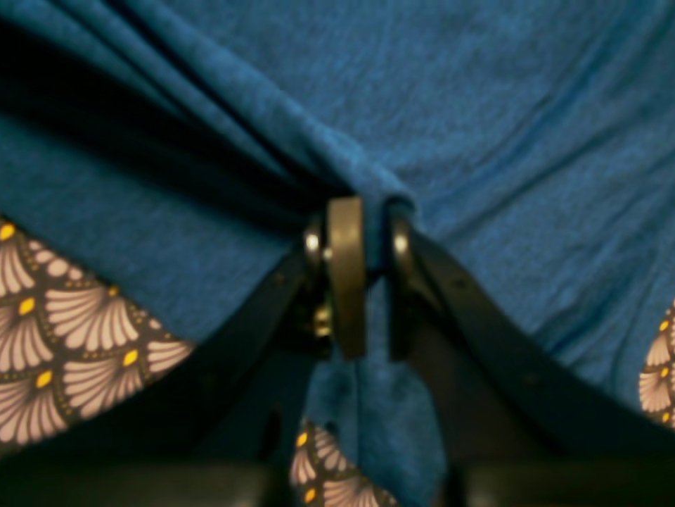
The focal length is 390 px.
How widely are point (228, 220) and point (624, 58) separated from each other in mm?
195

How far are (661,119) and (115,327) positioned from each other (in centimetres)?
26.6

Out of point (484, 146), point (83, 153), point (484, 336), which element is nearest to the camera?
point (484, 336)

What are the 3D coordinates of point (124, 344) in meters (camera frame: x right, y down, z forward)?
(-0.080, 0.035, 0.153)

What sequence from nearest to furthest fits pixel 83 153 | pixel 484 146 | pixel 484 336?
pixel 484 336, pixel 83 153, pixel 484 146

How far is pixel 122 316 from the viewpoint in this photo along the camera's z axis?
0.152 meters

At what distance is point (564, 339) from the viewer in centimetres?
18.0

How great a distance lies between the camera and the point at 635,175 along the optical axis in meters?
0.177

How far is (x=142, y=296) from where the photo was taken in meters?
0.147

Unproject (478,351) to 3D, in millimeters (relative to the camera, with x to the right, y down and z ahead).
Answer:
(23, 16, 61)

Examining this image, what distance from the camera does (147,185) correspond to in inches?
5.60

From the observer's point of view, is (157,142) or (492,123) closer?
(157,142)

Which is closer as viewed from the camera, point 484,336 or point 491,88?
point 484,336

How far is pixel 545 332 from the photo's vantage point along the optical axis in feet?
0.570

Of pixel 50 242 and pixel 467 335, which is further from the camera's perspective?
pixel 50 242

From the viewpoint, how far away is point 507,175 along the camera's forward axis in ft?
0.536

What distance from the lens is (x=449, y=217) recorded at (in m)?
0.161

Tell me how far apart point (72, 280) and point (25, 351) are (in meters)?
0.030

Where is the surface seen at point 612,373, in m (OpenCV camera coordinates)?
(0.142, 0.062, 0.186)

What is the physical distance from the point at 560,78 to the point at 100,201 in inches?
7.83

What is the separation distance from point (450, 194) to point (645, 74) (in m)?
0.122

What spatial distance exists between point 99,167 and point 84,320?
5.7 cm

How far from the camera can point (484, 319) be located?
69 mm
